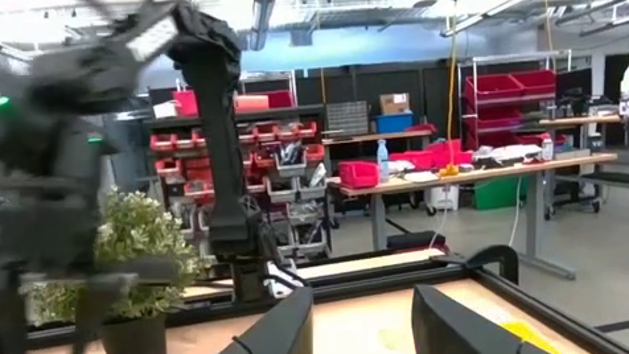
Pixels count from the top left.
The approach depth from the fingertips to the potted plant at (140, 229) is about 35.6 centimetres.
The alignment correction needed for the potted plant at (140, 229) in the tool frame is 21.7 centimetres to the left and 11.4 centimetres down.
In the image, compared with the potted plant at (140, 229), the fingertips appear lower.
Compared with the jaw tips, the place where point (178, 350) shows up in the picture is lower.
